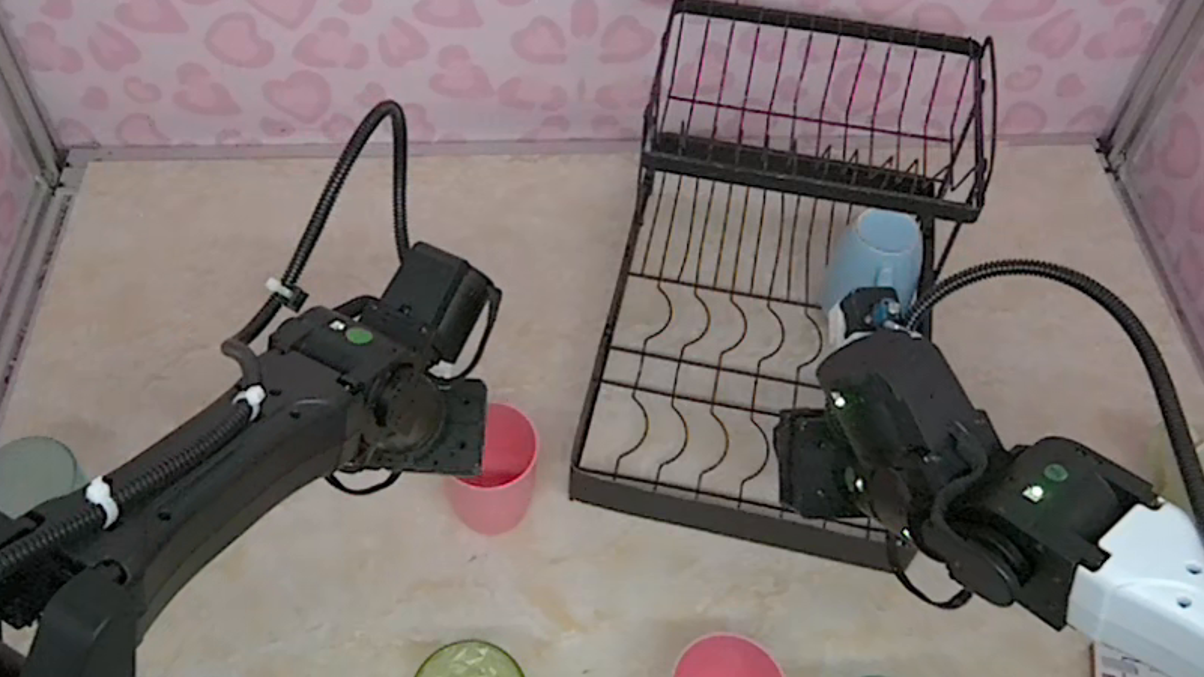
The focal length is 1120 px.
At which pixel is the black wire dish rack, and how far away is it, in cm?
(812, 178), 87.0 cm
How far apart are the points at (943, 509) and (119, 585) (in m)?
0.406
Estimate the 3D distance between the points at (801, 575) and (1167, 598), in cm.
43.7
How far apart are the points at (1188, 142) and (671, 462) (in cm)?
66.3
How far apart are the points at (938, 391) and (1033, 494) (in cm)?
6.9
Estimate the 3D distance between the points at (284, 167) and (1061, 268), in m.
0.799
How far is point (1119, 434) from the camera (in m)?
1.013
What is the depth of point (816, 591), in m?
0.913
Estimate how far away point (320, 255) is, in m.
0.720
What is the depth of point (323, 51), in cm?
116.8
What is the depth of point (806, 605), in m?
0.907
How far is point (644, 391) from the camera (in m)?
1.009
